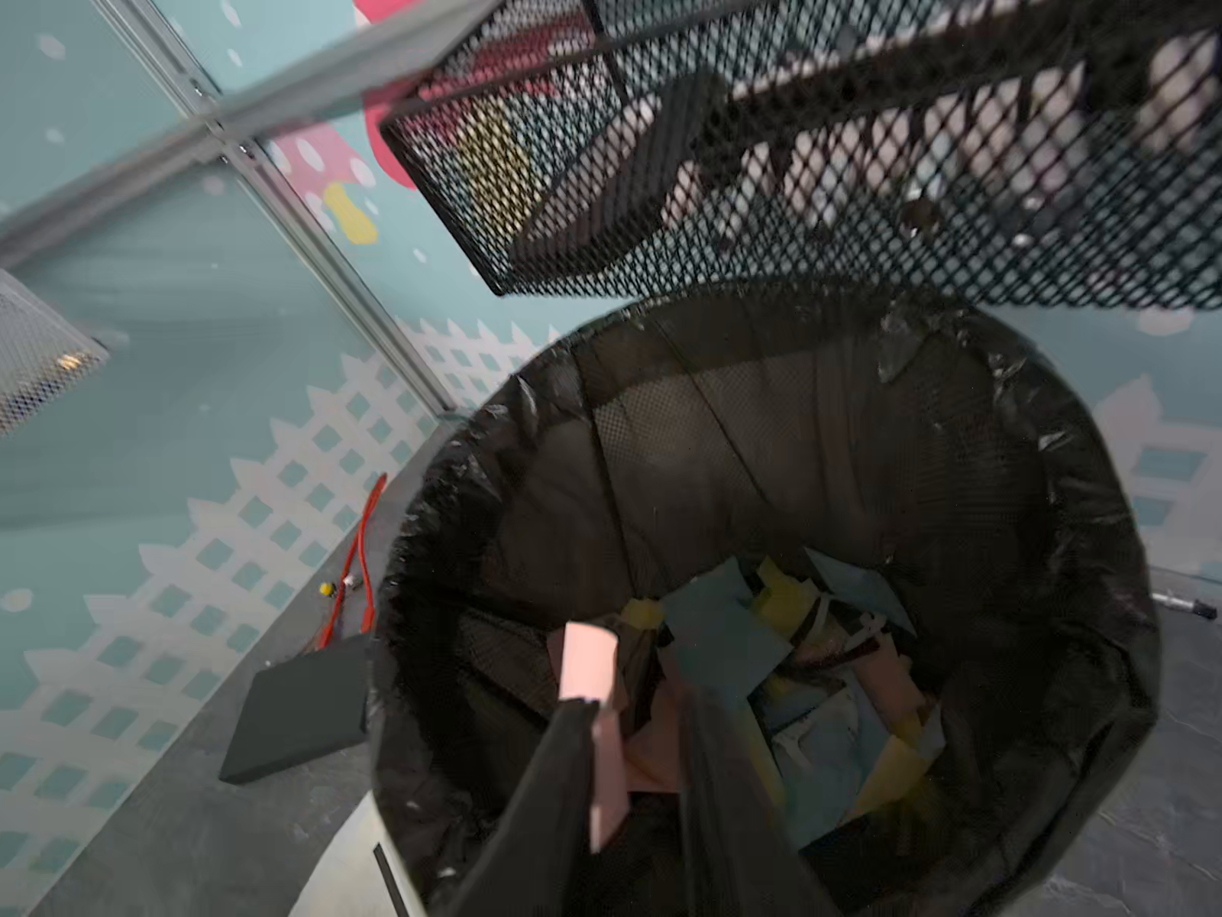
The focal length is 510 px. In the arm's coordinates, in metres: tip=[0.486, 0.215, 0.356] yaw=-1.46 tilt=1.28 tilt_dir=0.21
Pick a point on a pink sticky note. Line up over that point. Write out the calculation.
Pink sticky note: pixel (589, 675)
Where the gripper would land: below the image
Gap right in the image ≈ -0.005 m
Gap up in the image ≈ 0.007 m
Image right, in the arm's axes = (cos(yaw), sin(yaw)) = (cos(-1.46), sin(-1.46)) = (0.111, -0.994)
Image up, in the arm's axes = (-sin(yaw), cos(yaw)) = (0.994, 0.111)
Move = gap right · image right + gap up · image up = -0.005 · (0.111, -0.994) + 0.007 · (0.994, 0.111) = (0.006, 0.006) m
Target = tip + move = (0.486, 0.215) + (0.006, 0.006) = (0.492, 0.221) m
Length of the move = √(0.006² + 0.006²) = 0.008 m
Already lined up (within 0.02 m)? 0.008 < 0.02, so yes
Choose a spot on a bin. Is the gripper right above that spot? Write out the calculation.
Bin: pixel (1093, 509)
Where the gripper would land: below the image
Gap right in the image ≈ 0.117 m
Gap up in the image ≈ 0.059 m
Image right, in the arm's axes = (cos(yaw), sin(yaw)) = (cos(-1.46), sin(-1.46)) = (0.111, -0.994)
Image up, in the arm's axes = (-sin(yaw), cos(yaw)) = (0.994, 0.111)
Move = gap right · image right + gap up · image up = 0.117 · (0.111, -0.994) + 0.059 · (0.994, 0.111) = (0.072, -0.110) m
Target = tip + move = (0.486, 0.215) + (0.072, -0.110) = (0.558, 0.105) m
Length of the move = √(0.072² + (-0.110)²) = 0.131 m
Lined up (within 0.02 m)? 0.131 ≥ 0.02, so no
